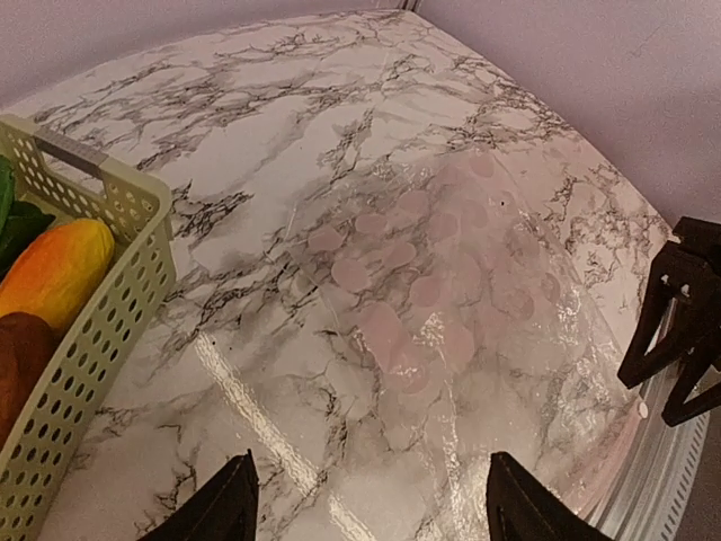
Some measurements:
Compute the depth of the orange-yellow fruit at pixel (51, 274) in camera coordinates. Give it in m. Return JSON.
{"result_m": 0.174}
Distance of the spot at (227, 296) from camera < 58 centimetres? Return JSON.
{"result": true}
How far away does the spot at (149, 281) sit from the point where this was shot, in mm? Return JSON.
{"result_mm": 206}
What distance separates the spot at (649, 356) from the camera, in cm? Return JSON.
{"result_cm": 16.5}
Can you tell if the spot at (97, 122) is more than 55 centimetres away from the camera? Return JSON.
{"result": false}
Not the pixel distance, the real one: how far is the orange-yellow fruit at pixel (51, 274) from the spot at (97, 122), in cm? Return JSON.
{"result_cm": 22.8}
